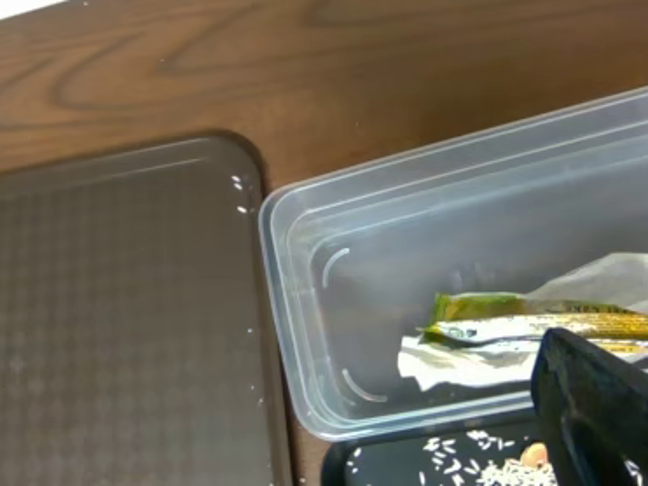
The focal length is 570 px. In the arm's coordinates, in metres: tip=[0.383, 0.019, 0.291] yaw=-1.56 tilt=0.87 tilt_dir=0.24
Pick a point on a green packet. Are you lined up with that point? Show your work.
Green packet: pixel (467, 305)
Where the gripper would land if lowered straight down: (371, 407)
Error right in the picture ≈ 0.063 m
Error up in the picture ≈ 0.057 m
Picture right, in the arm's axes = (cos(yaw), sin(yaw)) = (cos(-1.56), sin(-1.56)) = (0.011, -1.000)
Picture up, in the arm's axes = (-sin(yaw), cos(yaw)) = (1.000, 0.011)
Move = error right × picture right + error up × picture up = 0.063 × (0.011, -1.000) + 0.057 × (1.000, 0.011) = (0.058, -0.062) m
Goal = tip + move = (0.383, 0.019) + (0.058, -0.062) = (0.441, -0.043) m
Distance to move = √(0.058² + (-0.062)²) = 0.085 m
Lined up (within 0.02 m)? 0.085 ≥ 0.02, so no
